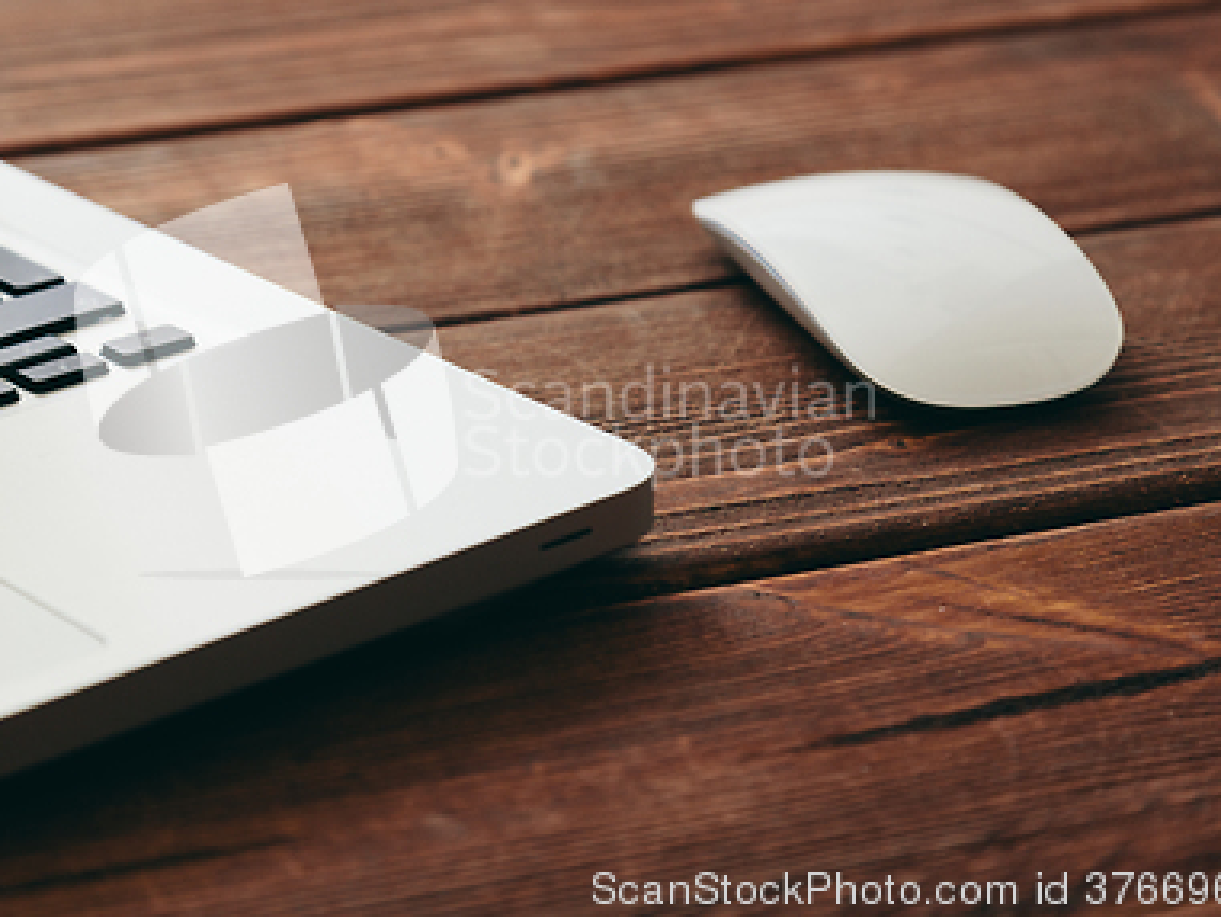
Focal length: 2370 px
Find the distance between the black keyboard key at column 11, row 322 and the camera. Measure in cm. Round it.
About 47 centimeters from the camera.
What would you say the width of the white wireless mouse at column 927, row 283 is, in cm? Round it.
I'd put it at 5 centimeters.
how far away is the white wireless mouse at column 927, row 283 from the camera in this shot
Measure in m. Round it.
0.48 meters.
